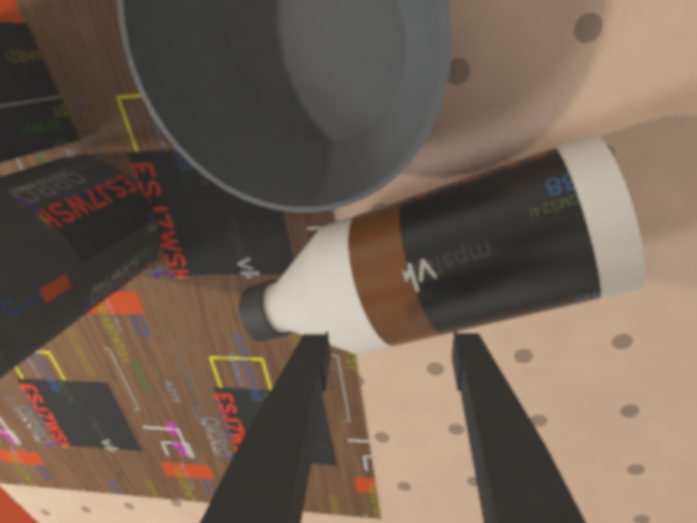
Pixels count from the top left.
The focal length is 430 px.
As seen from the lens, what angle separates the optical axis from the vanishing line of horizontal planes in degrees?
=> 59 degrees.
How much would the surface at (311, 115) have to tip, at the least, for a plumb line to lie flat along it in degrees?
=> 90 degrees.
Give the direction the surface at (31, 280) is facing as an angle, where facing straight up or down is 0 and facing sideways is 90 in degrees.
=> 90 degrees.
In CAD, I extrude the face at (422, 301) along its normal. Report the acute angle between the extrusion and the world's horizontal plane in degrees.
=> 88 degrees.
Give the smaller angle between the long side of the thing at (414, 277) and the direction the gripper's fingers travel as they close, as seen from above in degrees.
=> 22 degrees.
